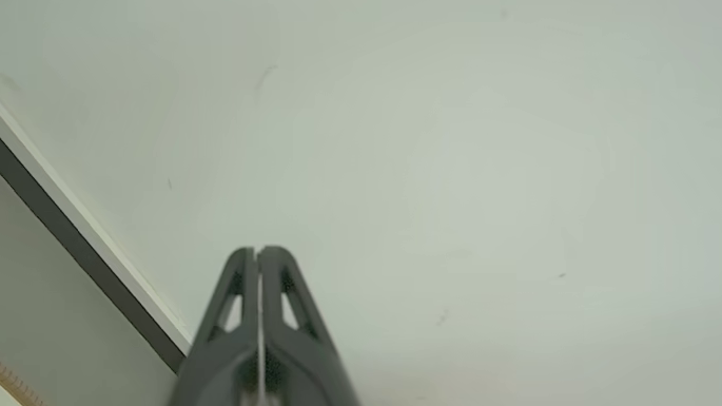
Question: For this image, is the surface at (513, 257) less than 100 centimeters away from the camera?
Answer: Yep

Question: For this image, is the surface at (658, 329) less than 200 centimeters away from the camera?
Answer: Yep

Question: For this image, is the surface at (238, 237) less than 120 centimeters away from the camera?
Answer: Yep

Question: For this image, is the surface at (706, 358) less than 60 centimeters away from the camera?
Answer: Nope

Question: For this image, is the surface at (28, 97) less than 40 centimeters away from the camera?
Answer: Nope

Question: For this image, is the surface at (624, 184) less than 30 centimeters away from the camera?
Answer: Nope

